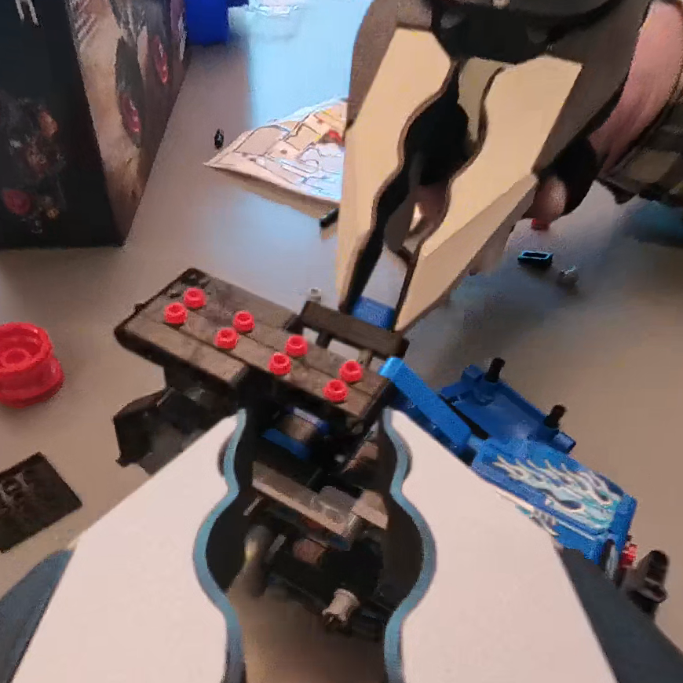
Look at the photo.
Q: Depth-wise, the point at (x=281, y=183) or the point at (x=534, y=492): which comes first? Return JSON.
A: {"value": "point at (x=534, y=492)"}
Q: Could you tell me how far apart the point at (x=104, y=73) and the point at (x=287, y=335) really are? (Unit: cm) Return JSON.
A: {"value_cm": 22.5}
Q: How far is the point at (x=290, y=105) from me, looking through this camera? (Unit: cm) Return JSON.
A: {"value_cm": 49.9}
Q: Need depth of the point at (x=326, y=462) from the camera. (Unit: cm) Return JSON.
A: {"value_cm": 16.8}
Q: What's the camera's distance to the point at (x=104, y=73)? (Unit: cm) Return JSON.
A: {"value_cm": 33.1}
Q: Give me the depth of the point at (x=287, y=335). (Unit: cm) Return JSON.
A: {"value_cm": 16.9}
